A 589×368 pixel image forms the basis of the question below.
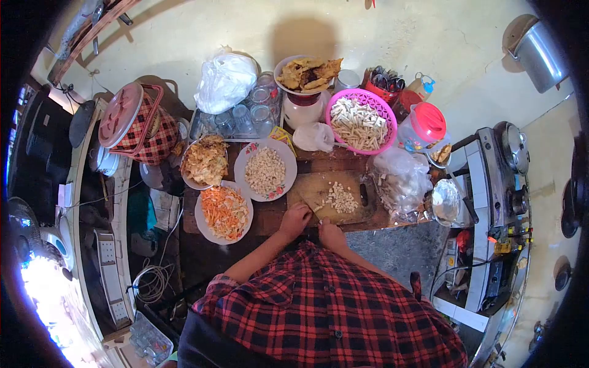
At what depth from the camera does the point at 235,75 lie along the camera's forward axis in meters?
0.527

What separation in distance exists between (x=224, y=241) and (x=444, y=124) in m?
0.812

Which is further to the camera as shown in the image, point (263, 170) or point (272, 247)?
point (263, 170)

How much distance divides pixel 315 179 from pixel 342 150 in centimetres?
15.0

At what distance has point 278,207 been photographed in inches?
24.54

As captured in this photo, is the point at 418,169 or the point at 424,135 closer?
the point at 418,169

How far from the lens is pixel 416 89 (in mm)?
655

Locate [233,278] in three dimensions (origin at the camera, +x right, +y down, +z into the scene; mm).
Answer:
(-148, 226, 368)

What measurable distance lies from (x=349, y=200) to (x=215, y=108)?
53.8 centimetres

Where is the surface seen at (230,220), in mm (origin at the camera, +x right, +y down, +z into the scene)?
(-223, 135, 582)

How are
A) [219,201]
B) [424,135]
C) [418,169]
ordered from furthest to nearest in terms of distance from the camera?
1. [219,201]
2. [424,135]
3. [418,169]

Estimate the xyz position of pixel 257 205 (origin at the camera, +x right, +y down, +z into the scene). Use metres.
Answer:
(-0.137, 0.086, 0.614)

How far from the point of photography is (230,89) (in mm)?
500

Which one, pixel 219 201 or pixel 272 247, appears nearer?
pixel 272 247

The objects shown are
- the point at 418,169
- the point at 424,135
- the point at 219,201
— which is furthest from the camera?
the point at 219,201

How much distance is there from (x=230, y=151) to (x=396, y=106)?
2.172 ft

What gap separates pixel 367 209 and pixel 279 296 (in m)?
0.461

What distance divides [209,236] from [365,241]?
1173 mm

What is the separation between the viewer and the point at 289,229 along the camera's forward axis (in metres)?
0.515

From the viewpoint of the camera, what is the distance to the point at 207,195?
0.590 meters

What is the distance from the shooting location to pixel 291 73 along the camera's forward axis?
1.456 feet

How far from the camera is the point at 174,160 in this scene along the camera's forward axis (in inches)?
28.64

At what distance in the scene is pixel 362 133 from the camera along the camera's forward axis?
62.4 cm
